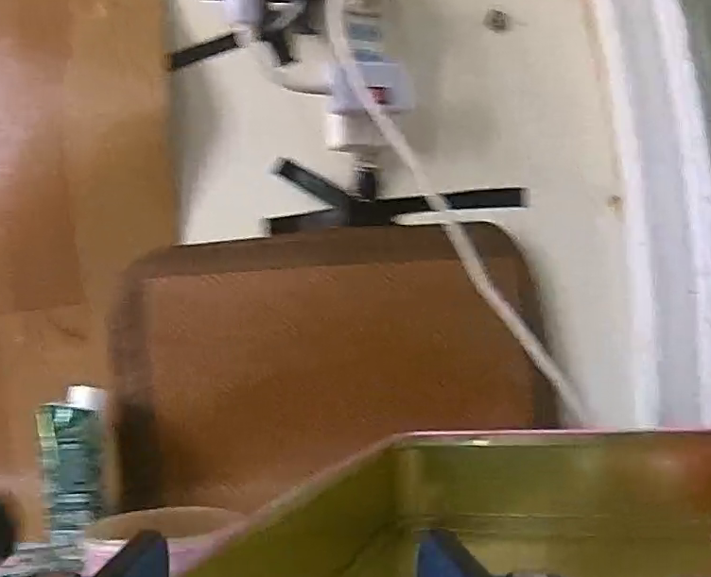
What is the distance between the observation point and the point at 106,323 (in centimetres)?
56.0

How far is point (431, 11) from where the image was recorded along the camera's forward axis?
616mm

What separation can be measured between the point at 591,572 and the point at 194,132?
45.7 cm

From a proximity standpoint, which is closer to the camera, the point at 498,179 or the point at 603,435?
the point at 603,435

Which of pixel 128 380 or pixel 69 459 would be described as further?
pixel 128 380

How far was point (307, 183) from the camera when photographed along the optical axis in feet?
1.926

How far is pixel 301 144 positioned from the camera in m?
0.592

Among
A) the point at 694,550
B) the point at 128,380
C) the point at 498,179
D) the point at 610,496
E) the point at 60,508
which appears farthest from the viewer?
the point at 498,179

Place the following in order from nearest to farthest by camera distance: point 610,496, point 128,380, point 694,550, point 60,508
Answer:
point 694,550, point 610,496, point 60,508, point 128,380

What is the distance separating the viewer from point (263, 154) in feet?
1.929

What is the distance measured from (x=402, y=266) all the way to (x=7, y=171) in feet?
1.130

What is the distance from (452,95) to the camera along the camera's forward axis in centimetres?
61.3

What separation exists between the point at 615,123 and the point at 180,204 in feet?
1.314

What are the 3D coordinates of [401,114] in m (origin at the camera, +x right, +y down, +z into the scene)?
(0.041, -0.153, 0.605)

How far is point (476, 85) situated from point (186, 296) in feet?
1.043

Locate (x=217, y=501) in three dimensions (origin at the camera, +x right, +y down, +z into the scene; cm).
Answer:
(-10.9, 17.0, 53.6)

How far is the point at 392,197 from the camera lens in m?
0.593

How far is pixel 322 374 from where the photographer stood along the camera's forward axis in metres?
0.551

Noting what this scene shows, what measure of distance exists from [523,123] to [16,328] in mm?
481

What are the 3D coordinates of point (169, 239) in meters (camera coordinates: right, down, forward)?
(-0.152, -0.042, 0.568)

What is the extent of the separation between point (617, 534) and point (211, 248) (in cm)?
37.5

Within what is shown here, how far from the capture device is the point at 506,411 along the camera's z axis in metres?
0.563

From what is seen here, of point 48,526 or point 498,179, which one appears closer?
point 48,526
